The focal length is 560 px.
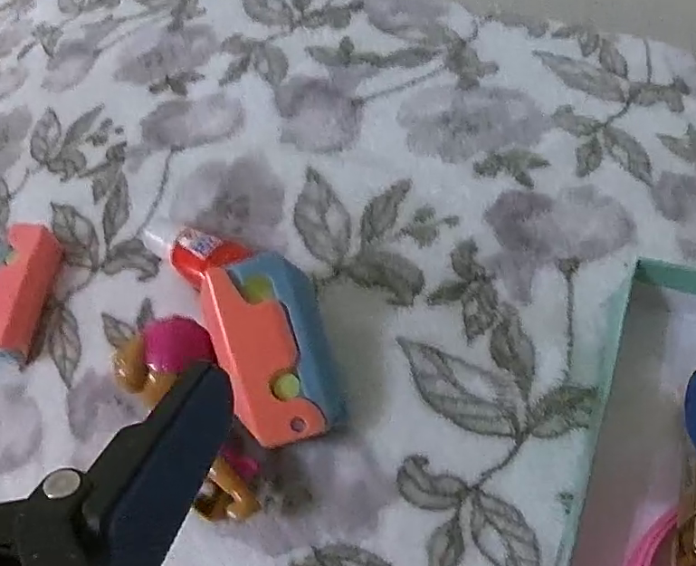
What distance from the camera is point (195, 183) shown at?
28.3 centimetres

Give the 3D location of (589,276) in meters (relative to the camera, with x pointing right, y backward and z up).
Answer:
(0.106, -0.229, 0.001)

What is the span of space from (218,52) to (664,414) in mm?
325

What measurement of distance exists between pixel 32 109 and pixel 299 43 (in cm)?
20.0

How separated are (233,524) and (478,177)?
192 mm

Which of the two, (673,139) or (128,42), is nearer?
(673,139)

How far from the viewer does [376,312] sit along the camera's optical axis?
0.236 meters

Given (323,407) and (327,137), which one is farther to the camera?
(327,137)

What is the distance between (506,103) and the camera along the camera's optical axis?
0.282 meters

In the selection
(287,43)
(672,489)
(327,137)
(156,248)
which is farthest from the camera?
(287,43)

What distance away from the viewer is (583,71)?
0.940 ft

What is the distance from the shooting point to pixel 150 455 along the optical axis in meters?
0.085

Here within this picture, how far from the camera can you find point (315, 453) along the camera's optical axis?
21.2 cm

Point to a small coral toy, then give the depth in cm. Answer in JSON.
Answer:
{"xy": [19, 300], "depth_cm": 24.2}

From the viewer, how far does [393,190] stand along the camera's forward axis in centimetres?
26.4

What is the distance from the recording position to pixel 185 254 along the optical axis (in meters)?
0.241

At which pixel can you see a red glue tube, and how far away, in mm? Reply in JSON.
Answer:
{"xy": [190, 248], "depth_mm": 241}

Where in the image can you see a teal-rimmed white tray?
[608, 360]

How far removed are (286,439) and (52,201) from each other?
0.204 metres

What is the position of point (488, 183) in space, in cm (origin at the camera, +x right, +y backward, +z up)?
(6.7, -25.9, 4.8)
